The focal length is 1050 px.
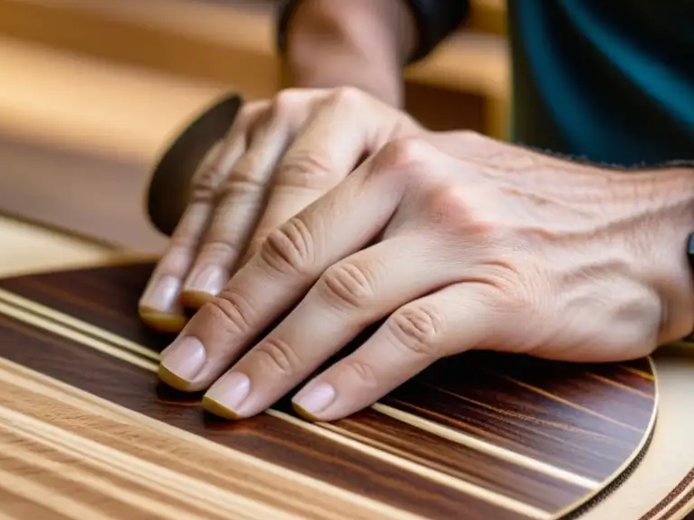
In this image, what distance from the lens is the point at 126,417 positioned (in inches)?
24.9

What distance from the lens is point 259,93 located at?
3.31 m

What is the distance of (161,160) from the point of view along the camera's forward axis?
3.02 ft

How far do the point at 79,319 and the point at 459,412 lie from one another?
0.29m

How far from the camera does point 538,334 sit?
710mm

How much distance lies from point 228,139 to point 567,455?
42cm

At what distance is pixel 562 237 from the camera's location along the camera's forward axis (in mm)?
754

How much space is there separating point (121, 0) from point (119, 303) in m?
3.21

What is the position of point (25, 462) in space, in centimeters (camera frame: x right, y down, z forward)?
(-18, 11, 57)

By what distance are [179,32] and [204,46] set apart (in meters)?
0.14

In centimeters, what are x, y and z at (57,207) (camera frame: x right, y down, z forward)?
(-75, -14, 272)

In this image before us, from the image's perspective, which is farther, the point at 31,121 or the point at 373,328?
the point at 31,121

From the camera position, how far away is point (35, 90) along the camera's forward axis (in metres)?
3.52

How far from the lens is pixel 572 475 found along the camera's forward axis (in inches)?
23.1

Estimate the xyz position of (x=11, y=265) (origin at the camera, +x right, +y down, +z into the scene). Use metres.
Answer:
(-0.30, 0.00, 0.92)

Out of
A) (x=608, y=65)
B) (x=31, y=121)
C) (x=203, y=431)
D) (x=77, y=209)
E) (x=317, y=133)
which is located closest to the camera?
(x=203, y=431)

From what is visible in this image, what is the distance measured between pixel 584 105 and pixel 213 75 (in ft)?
8.27

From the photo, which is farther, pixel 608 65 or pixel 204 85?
pixel 204 85

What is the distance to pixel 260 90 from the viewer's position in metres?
3.33

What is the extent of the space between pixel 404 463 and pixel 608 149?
583mm

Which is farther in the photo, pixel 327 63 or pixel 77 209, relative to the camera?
pixel 77 209

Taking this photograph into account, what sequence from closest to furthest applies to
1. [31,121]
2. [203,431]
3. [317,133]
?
[203,431] → [317,133] → [31,121]

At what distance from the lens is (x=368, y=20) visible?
3.76 ft
